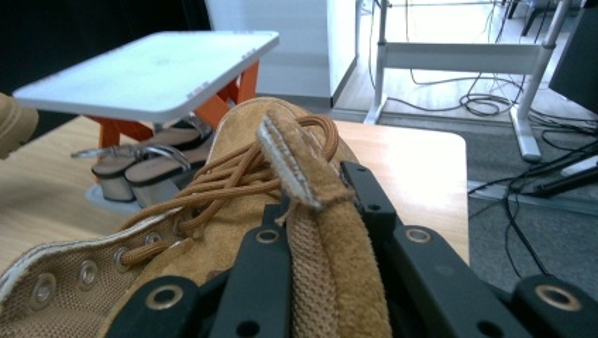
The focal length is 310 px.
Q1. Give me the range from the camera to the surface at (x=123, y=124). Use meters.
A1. ~0.490 m

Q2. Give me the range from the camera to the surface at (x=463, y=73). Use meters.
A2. ~2.116 m

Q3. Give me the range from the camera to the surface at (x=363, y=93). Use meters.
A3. ~2.021 m

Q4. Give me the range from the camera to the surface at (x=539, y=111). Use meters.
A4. ~1.677 m

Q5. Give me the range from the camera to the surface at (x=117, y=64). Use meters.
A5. ~0.411 m

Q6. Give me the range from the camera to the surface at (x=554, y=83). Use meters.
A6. ~1.537 m

